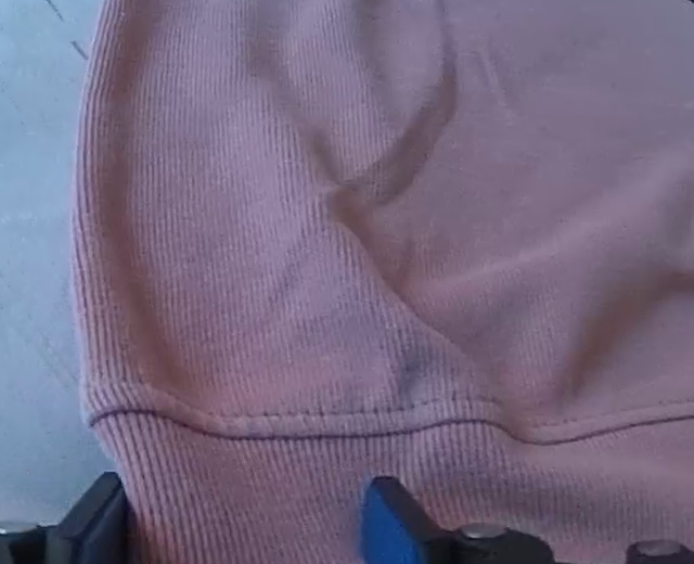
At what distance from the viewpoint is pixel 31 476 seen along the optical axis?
0.482ft

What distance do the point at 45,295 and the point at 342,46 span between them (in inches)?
5.39

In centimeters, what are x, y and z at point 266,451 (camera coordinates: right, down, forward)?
(-1.6, 3.4, 15.9)

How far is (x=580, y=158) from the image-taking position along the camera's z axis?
0.261m

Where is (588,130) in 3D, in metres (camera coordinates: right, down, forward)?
(0.086, -0.053, 0.274)

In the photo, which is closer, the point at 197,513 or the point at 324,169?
the point at 197,513

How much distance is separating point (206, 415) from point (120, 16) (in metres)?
0.139

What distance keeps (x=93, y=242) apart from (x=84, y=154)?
0.096ft

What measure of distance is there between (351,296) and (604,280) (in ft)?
0.249

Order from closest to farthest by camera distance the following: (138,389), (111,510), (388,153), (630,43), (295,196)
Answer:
(111,510)
(138,389)
(295,196)
(388,153)
(630,43)

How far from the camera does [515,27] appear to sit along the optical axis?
30.9 centimetres

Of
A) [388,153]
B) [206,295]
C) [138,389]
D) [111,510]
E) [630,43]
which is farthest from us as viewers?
[630,43]

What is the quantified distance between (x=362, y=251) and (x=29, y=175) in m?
0.086

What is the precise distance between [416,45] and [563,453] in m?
0.158

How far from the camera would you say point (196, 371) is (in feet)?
0.551

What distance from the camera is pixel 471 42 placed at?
289mm

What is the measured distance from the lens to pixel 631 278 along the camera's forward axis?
0.222 metres

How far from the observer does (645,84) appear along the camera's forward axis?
12.32 inches

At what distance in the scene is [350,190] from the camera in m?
0.217

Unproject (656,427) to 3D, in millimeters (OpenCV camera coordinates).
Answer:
(80, 36, 193)

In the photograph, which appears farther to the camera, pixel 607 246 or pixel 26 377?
pixel 607 246

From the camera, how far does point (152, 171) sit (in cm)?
20.0
